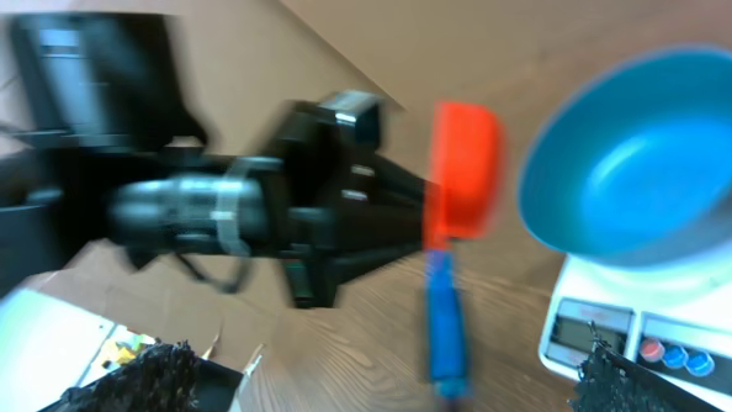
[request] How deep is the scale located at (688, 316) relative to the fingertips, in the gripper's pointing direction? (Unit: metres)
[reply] 0.146
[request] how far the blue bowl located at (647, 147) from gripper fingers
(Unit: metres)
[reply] 0.336
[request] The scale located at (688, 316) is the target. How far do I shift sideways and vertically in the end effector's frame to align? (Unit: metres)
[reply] 0.199 right, then 0.099 down
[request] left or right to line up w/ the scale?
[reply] right
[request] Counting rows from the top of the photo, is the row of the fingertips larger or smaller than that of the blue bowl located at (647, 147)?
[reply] larger
